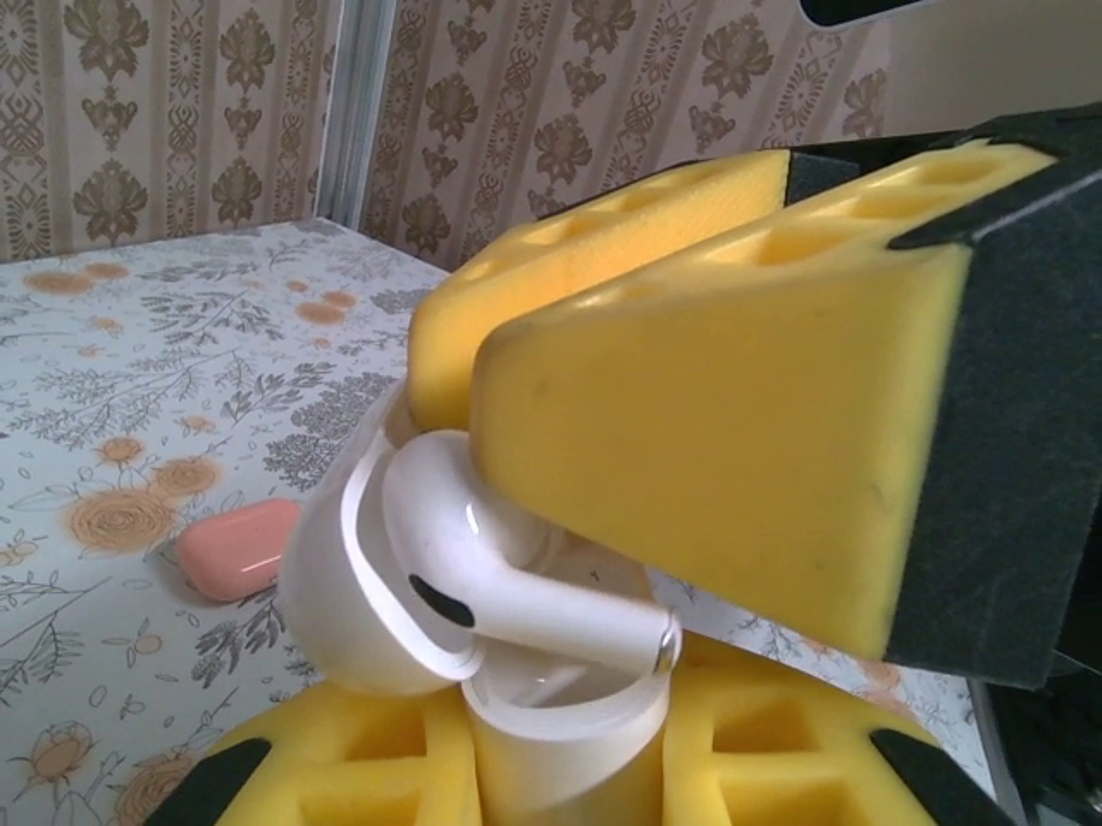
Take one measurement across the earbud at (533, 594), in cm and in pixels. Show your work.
Real span ≈ 3.0 cm
Opposite edges: (387, 468), (621, 670)
Apparent span = √((621 - 387)² + (670 - 468)²) = 309 px
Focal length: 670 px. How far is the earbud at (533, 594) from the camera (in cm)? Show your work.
Depth = focal length · real span / apparent span = 670 · 3.0 / 309 = 6.5 cm
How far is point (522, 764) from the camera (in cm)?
6.0
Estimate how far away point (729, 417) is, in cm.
5.4
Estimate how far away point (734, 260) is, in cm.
6.4
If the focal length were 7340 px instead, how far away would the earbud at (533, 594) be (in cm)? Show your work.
Depth = focal length · real span / apparent span = 7340 · 3.0 / 309 = 71.3 cm
